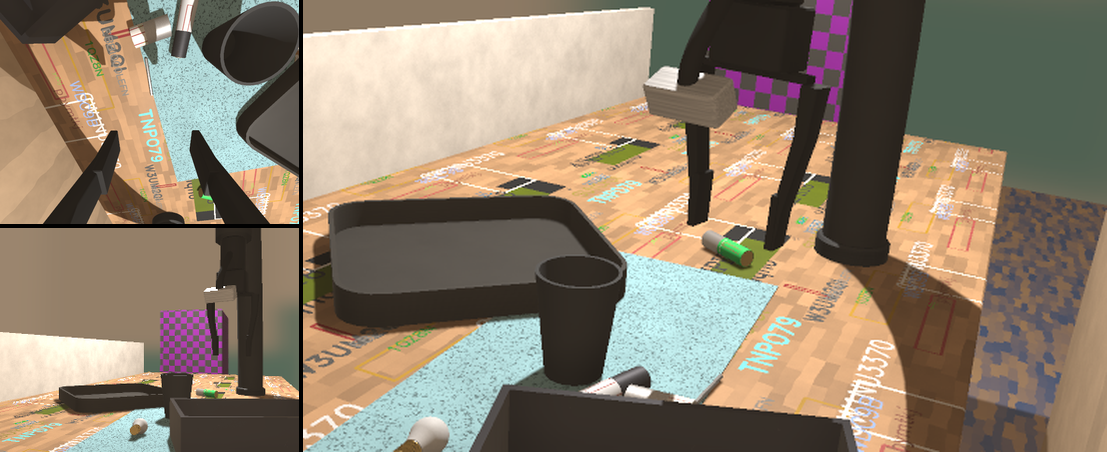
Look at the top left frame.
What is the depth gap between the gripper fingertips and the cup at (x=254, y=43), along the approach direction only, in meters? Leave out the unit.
0.088
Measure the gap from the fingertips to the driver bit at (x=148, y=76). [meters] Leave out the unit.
0.126
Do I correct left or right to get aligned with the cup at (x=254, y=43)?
right
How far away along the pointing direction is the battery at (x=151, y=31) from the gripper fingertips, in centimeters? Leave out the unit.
10.2
